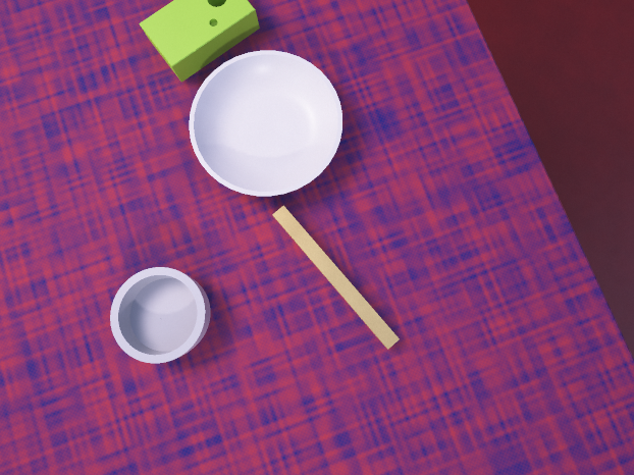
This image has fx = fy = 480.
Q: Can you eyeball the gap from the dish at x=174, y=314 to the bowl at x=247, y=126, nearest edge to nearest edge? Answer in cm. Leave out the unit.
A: 5.9
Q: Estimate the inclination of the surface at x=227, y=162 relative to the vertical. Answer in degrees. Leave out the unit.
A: 55
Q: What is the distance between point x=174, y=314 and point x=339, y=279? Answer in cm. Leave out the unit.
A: 10.7
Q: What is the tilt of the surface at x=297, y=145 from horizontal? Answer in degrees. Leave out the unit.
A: 0
